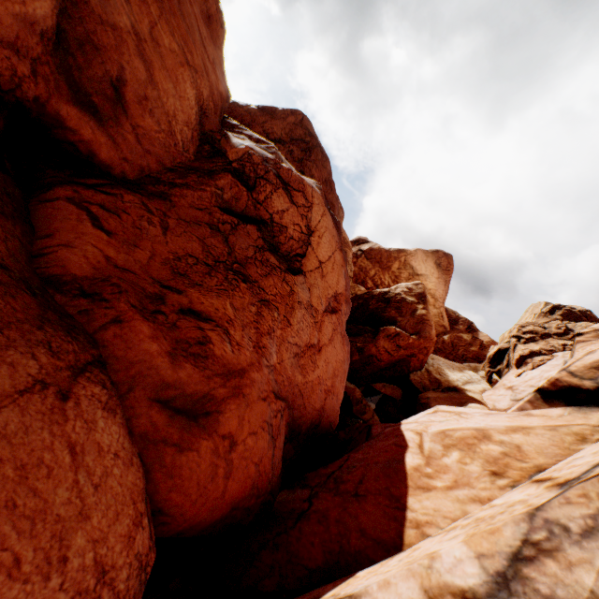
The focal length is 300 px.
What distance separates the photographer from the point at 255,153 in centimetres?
1488

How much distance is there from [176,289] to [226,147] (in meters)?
8.98

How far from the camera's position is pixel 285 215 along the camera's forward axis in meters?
14.3

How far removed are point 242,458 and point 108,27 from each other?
13.7 m

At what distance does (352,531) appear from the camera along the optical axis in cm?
744

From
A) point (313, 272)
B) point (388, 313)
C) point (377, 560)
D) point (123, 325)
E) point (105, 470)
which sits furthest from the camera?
point (388, 313)

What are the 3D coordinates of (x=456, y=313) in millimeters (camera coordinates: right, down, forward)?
(33696, 2917, 64375)

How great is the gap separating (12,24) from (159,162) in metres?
4.49

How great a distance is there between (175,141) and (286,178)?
544 centimetres

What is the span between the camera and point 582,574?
3.24 metres

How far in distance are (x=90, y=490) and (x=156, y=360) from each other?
7.58ft

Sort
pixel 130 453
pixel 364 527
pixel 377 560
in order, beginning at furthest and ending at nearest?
pixel 364 527 → pixel 377 560 → pixel 130 453

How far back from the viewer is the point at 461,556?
4.00 metres

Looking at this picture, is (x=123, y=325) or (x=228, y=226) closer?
(x=123, y=325)

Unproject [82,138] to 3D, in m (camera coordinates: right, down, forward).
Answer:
(-6.26, -4.64, 8.66)

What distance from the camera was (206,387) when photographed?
6.74m

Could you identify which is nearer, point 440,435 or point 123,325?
point 123,325

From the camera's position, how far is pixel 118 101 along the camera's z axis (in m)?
9.75

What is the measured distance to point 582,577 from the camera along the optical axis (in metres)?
3.22

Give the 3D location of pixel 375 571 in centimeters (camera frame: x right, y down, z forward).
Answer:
(136, 484, 533)

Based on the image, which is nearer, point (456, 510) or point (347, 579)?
point (347, 579)

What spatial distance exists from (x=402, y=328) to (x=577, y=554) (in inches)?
1136

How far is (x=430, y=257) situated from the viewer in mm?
48719
